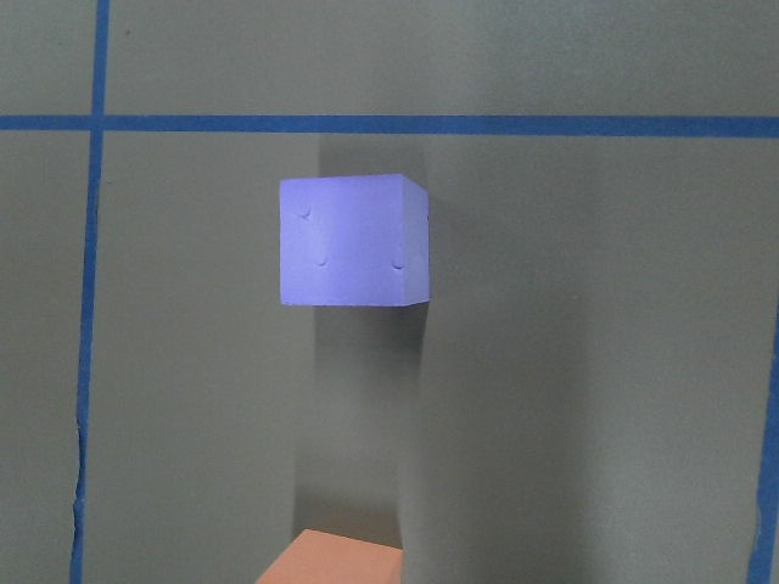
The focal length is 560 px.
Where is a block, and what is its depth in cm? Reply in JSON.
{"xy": [353, 230], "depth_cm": 26.2}
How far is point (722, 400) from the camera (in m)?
0.279
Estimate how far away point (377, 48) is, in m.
0.317
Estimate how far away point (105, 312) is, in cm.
37.0
